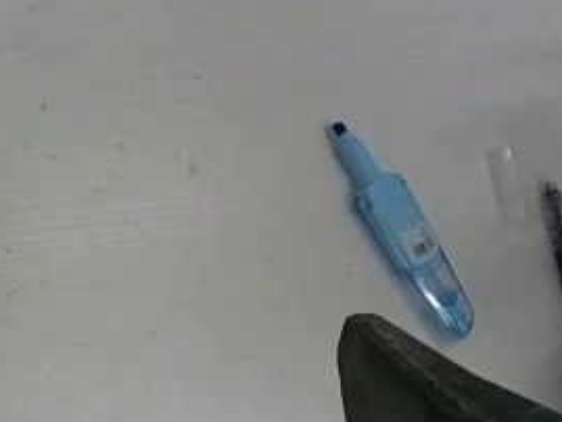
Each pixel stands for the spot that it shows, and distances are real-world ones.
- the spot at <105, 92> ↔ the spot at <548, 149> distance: 244 millimeters.
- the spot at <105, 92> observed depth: 342 millimeters.
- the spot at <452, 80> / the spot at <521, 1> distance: 70 millimeters.
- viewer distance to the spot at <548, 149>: 461 millimeters.
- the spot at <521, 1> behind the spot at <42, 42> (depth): 136 millimeters.
